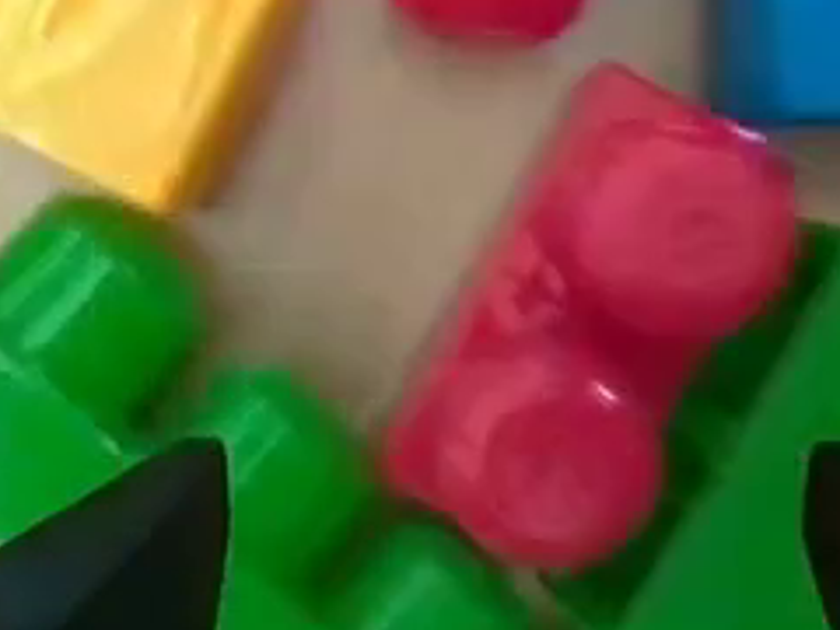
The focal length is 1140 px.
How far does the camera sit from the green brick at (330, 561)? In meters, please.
0.147m, roughly.
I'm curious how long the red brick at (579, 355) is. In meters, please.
close to 0.056m
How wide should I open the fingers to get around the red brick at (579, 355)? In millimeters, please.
It measures about 29mm.
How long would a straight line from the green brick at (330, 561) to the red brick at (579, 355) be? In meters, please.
0.043m or so.
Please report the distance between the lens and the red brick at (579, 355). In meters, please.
I'd say 0.133m.
